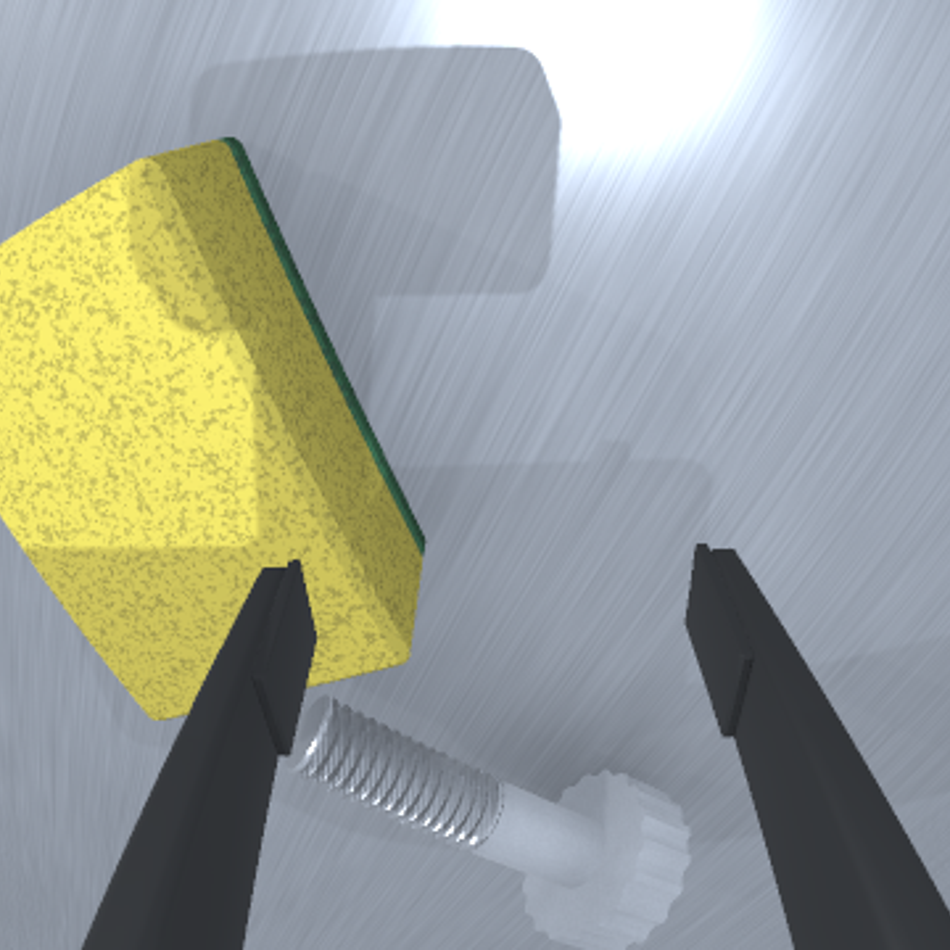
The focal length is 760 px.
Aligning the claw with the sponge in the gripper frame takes 4.8 cm left and 2.0 cm up.
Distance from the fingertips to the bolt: 8.8 cm.
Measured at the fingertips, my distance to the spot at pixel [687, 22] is 9.8 cm.
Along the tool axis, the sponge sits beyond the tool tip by 1.5 cm.
